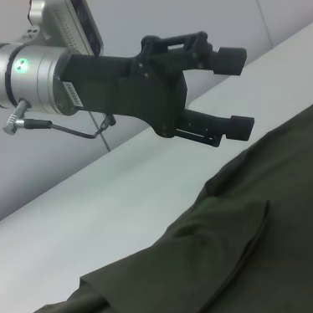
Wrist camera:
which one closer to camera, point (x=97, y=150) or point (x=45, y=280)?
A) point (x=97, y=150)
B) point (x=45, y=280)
B
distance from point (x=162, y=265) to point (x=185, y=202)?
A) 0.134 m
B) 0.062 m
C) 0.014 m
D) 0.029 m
A
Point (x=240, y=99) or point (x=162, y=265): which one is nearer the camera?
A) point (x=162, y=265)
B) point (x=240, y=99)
A
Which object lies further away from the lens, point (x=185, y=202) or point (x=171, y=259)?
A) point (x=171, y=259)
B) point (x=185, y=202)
B
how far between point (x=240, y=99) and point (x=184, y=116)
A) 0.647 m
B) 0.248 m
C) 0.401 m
C
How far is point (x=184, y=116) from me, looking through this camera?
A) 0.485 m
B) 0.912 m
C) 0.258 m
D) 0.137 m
A
